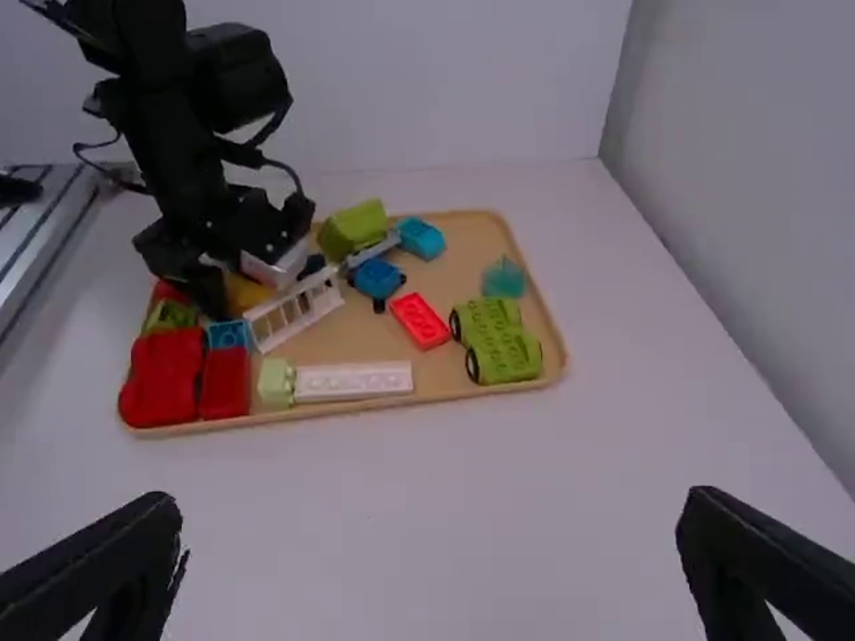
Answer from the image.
1. I need the approach-axis distance from the fingertips to the wheel at (473, 367).
Options: 31.1 cm | 106.0 cm | 57.5 cm
31.1 cm
2. I need the approach-axis distance from the fingertips to the car at (502, 354).
Options: 112.8 cm | 32.0 cm | 17.0 cm | 60.1 cm
32.0 cm
3. Side offset from my fingertips to the car at (502, 354)?
Options: right: 6.0 cm | left: 6.0 cm
right: 6.0 cm
4. which way to nudge the arm for the wheel at (473, 367), left or right
Options: right | left
right
